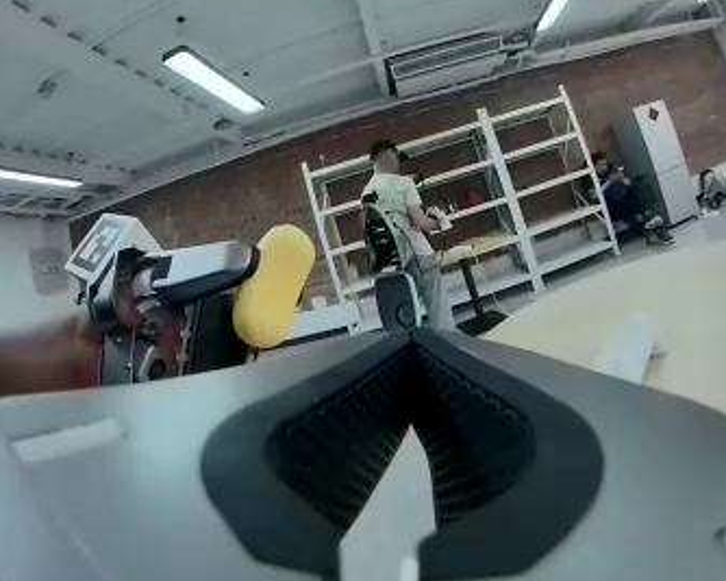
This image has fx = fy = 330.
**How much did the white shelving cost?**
The photo can't show what the shelving cost, so I can't tell.

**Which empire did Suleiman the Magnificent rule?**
The Ottoman Empire

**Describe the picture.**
A tilted view past a dark gripper shows another gripper device by a rounded yellow object, with a person standing near white metal shelves and another seated near a fridge in a brick-walled room.

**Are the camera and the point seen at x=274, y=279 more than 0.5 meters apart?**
no

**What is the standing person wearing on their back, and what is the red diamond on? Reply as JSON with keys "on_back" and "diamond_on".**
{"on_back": "backpack", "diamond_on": "refrigerator"}

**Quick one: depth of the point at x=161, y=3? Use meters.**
roughly 1.49 meters

